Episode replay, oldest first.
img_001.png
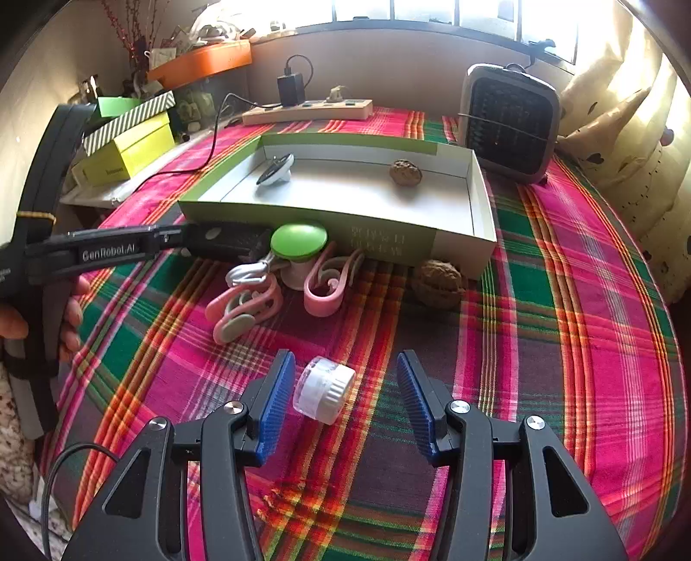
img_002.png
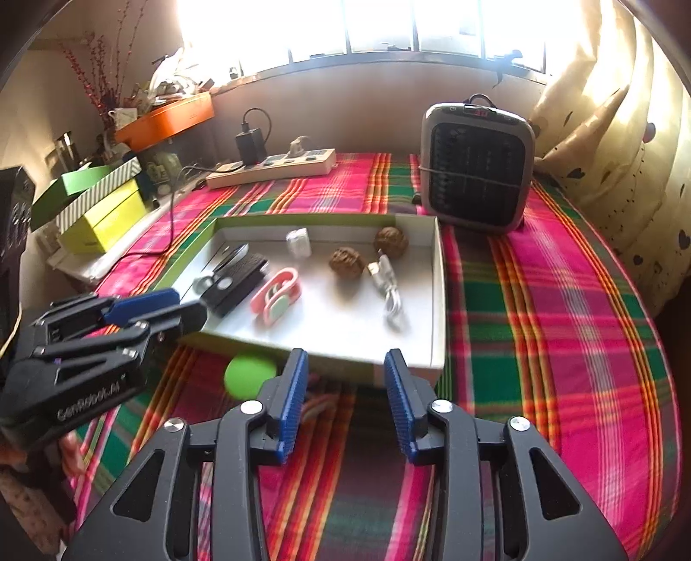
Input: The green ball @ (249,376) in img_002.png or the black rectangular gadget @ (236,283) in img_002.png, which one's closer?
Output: green ball
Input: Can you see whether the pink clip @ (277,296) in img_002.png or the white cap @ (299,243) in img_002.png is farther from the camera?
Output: white cap
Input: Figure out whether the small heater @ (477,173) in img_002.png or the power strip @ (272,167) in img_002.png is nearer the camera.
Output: small heater
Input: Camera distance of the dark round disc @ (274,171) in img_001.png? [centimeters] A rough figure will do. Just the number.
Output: 23
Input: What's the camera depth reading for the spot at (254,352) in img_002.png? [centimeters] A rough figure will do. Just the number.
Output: 15
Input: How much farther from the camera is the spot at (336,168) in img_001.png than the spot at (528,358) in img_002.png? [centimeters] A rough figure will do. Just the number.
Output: 10
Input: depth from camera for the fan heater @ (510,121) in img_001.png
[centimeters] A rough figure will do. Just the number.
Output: 20
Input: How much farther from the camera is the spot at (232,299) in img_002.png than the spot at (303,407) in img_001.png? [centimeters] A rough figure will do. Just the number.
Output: 10
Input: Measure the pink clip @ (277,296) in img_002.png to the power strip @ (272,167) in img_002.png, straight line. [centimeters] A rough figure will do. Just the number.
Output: 31
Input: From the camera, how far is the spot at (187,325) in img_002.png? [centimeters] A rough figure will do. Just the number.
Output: 14
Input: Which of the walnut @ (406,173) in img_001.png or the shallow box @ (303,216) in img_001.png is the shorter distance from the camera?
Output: shallow box
